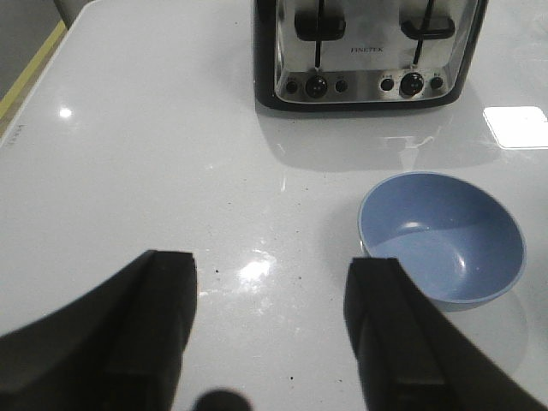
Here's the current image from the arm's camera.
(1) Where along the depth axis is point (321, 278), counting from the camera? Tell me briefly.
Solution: About 389 millimetres from the camera.
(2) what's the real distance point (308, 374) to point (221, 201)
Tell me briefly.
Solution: About 198 millimetres.
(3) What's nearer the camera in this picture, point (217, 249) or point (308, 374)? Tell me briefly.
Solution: Going with point (308, 374).
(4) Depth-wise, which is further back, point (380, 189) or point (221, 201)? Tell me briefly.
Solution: Point (221, 201) is the more distant one.
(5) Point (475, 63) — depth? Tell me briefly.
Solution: 626 millimetres, roughly.
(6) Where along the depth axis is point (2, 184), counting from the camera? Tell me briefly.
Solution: Around 479 millimetres.
